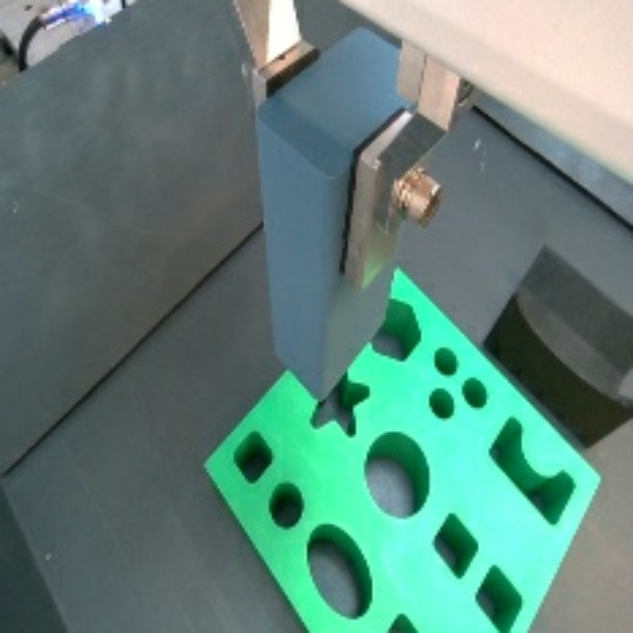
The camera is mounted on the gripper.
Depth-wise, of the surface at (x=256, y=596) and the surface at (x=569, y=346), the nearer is the surface at (x=256, y=596).
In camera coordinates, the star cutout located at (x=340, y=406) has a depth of 419mm.
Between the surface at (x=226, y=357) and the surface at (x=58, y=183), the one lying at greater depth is the surface at (x=226, y=357).
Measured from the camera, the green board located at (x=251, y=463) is 389mm away.
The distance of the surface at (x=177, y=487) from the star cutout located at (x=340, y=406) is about 162mm.
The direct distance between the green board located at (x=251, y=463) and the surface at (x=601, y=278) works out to 423mm.
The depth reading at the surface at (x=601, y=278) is 499mm.
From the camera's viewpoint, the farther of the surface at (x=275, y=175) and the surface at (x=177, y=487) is the surface at (x=177, y=487).
